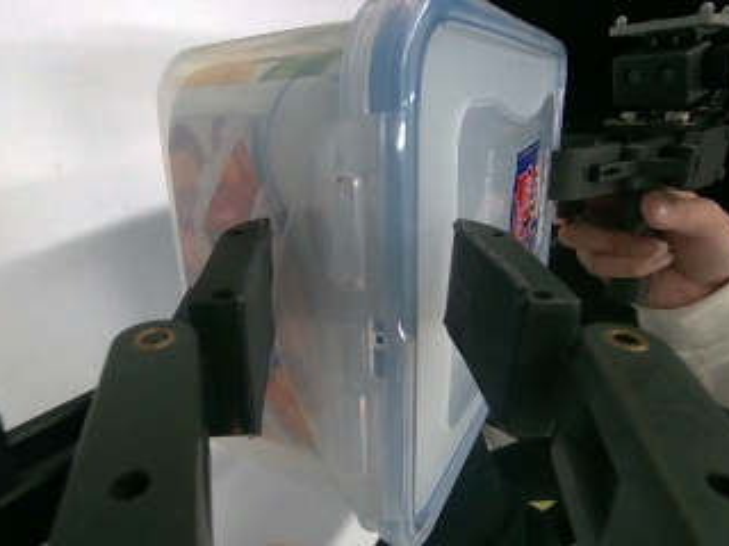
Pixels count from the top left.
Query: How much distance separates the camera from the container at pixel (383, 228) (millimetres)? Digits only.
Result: 94
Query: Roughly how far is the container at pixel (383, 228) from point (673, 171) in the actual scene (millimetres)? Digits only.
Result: 212
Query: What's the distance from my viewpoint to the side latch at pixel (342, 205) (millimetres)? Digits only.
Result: 97
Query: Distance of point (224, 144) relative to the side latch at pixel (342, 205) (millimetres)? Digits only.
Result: 41
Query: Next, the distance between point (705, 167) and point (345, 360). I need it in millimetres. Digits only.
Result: 247
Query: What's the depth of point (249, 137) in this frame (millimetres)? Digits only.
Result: 110
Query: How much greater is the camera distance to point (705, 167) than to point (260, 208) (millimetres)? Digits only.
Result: 148
